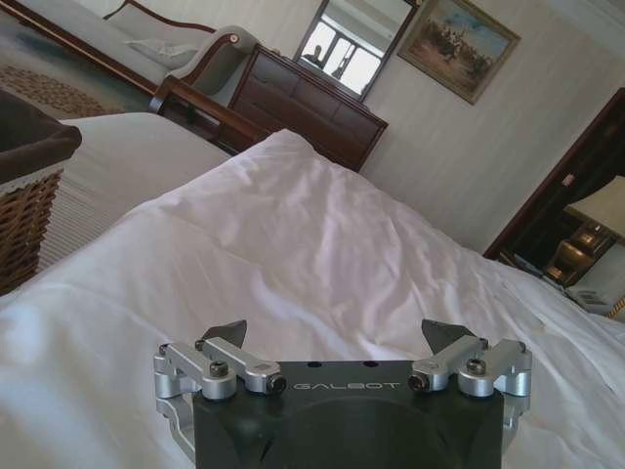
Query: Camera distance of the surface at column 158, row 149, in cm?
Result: 120.7 centimeters.
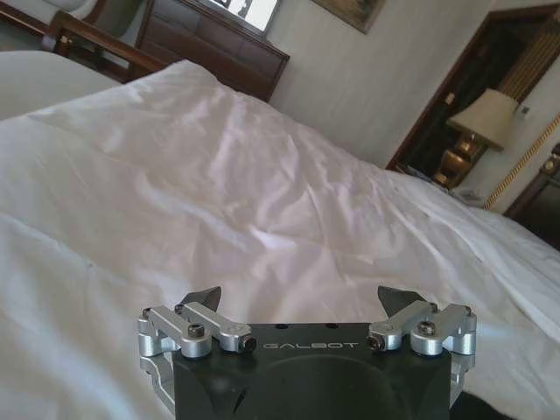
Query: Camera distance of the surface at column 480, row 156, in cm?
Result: 262.2 centimeters.
